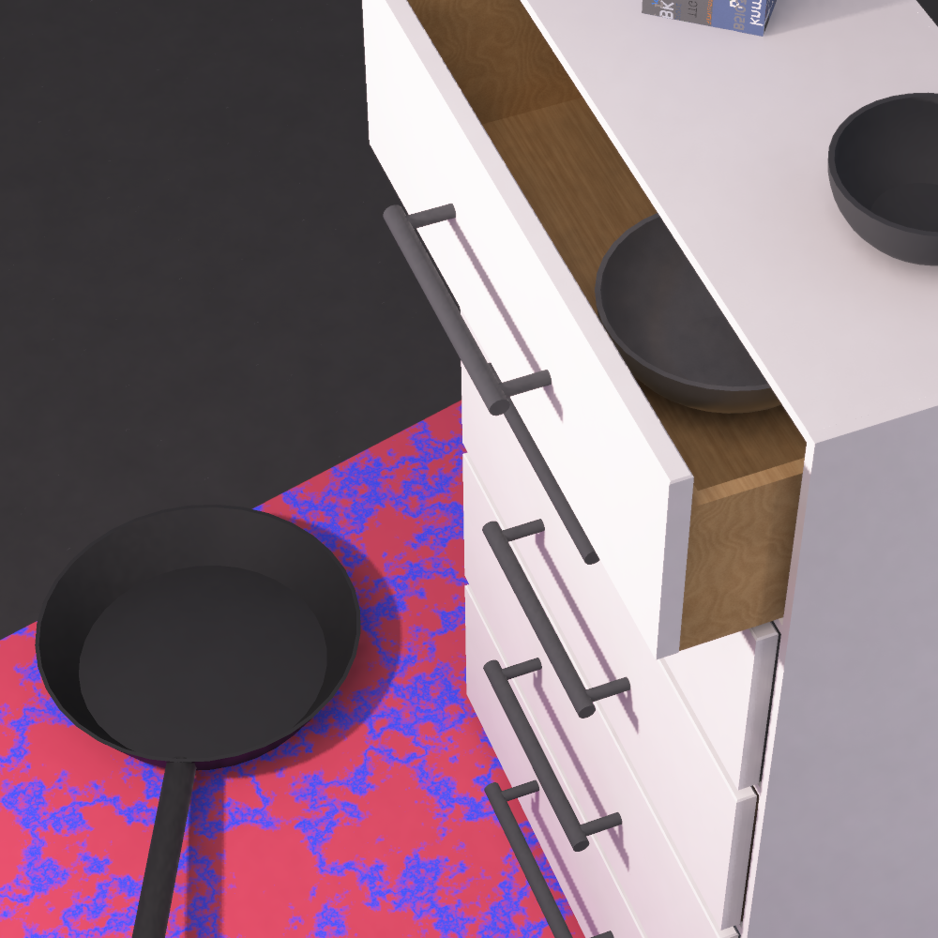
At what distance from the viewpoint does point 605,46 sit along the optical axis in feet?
4.321

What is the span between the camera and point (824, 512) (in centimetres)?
117.6

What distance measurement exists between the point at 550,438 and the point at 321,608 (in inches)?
27.16

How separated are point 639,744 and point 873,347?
0.400 metres

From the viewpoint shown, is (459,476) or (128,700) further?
(459,476)

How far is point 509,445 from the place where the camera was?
1.585 meters

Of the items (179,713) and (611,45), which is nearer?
(611,45)

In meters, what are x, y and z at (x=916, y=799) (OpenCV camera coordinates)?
(0.244, 0.180, 1.407)

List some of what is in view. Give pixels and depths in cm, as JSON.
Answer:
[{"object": "pan", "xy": [195, 652], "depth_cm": 193.9}]

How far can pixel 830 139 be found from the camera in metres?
1.269

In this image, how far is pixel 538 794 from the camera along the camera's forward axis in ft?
5.836

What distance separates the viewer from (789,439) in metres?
1.321

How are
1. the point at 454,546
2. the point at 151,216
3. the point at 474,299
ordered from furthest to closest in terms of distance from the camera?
the point at 151,216 → the point at 454,546 → the point at 474,299

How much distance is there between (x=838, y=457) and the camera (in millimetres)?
1150

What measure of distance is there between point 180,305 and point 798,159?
190.6 centimetres

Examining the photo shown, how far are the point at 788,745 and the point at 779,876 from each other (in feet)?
0.418

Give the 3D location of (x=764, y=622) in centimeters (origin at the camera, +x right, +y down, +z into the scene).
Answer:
(14.3, 7.4, 124.6)

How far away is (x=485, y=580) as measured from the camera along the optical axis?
1.747m
